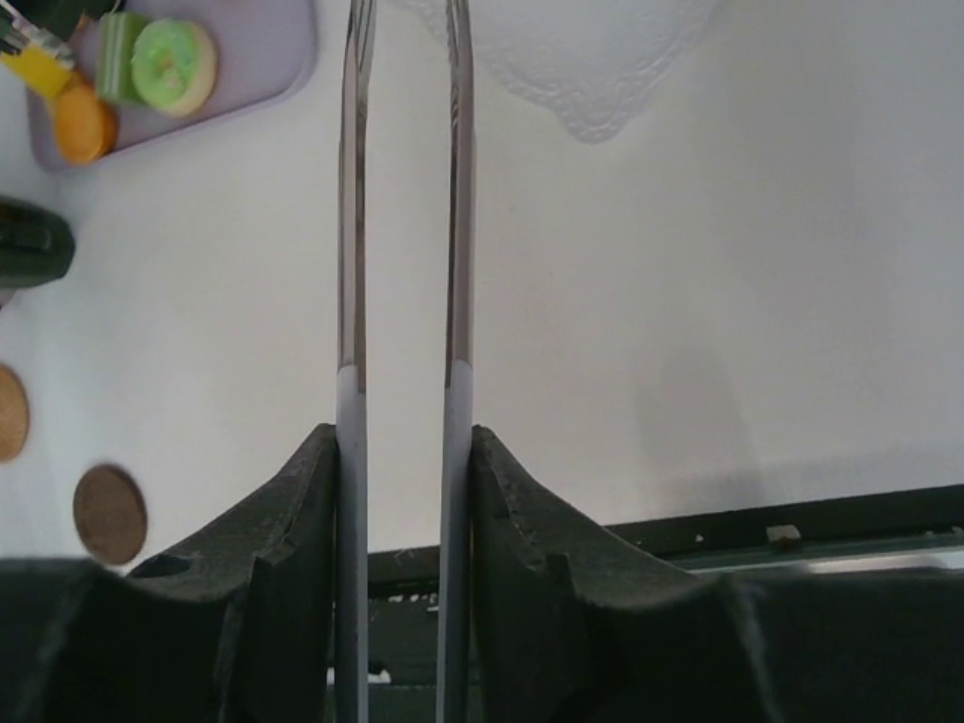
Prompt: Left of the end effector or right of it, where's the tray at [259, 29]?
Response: left

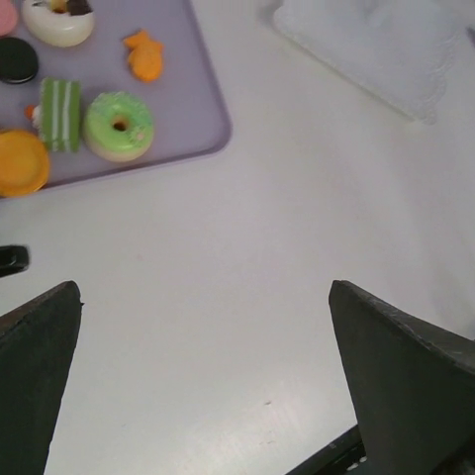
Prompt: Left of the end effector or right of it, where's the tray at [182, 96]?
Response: left

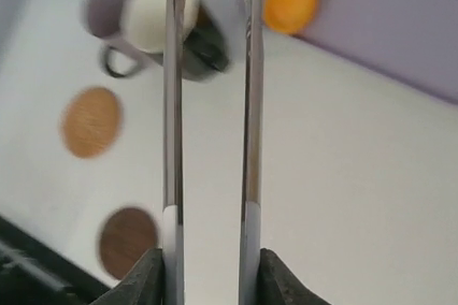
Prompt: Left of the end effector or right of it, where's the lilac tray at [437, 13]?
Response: right

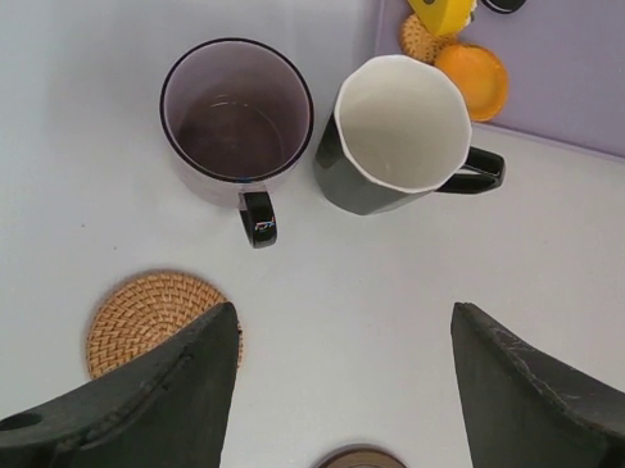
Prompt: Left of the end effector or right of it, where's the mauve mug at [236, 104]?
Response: left

